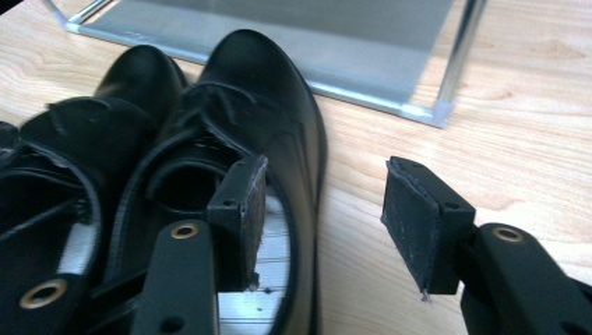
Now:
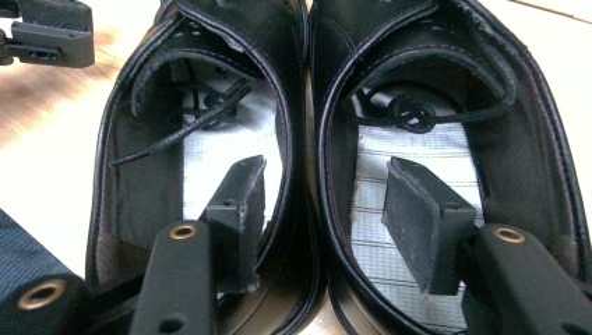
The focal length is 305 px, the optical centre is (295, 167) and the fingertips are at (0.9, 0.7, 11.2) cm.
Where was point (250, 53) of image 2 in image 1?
[72, 169]
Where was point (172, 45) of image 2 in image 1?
[15, 165]
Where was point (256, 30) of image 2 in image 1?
[80, 150]
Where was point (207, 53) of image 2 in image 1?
[37, 170]
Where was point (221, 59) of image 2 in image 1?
[49, 174]
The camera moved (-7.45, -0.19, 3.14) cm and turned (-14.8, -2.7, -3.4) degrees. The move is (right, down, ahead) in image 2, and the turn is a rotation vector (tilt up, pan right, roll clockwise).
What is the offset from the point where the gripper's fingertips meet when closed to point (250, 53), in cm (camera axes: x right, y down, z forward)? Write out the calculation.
In image 1: (72, 169)
Lens distortion: small
Corrected for the turn = (72, 169) rotated by (14.8, 2.7, 3.4) degrees = (88, 77)
Parallax in x = 88 - 250 = -162 px
Pixels from centre = 88 - 295 = -207 px
Depth = (focal length × move right - pixels from centre × move ahead) / parallax = (305 × (-7.45) - (-207) × 3.14) / (-162) = (-2272.25 - (-649.98)) / (-162) = -1622.27 / (-162) = 10.0 cm
Right of the camera = (x - centre x) × depth / focal length = (250 - 295) × 10.0 / 305 = -1.5 cm
Down from the camera = (y - centre y) × depth / focal length = (53 - 167) × 10.0 / 305 = -3.7 cm
From the fingertips = (right, down, depth) - fingertips = (-1.5, -3.7, 10.0) - (0.9, 0.7, 11.2) = (-2.4, -4.4, -1.2) cm
Between the fingers? no
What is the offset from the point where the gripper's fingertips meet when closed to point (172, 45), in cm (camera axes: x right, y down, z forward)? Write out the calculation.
In image 1: (15, 165)
Lens distortion: small
Corrected for the turn = (15, 165) rotated by (14.8, 2.7, 3.4) degrees = (32, 70)
Parallax in x = 32 - 172 = -140 px
Pixels from centre = 32 - 295 = -263 px
Depth = (focal length × move right - pixels from centre × move ahead) / parallax = (305 × (-7.45) - (-263) × 3.14) / (-140) = (-2272.25 - (-825.82)) / (-140) = -1446.43 / (-140) = 10.3 cm
Right of the camera = (x - centre x) × depth / focal length = (172 - 295) × 10.3 / 305 = -4.2 cm
Down from the camera = (y - centre y) × depth / focal length = (45 - 167) × 10.3 / 305 = -4.1 cm
From the fingertips = (right, down, depth) - fingertips = (-4.2, -4.1, 10.3) - (0.9, 0.7, 11.2) = (-5.1, -4.8, -0.9) cm
Between the fingers? no
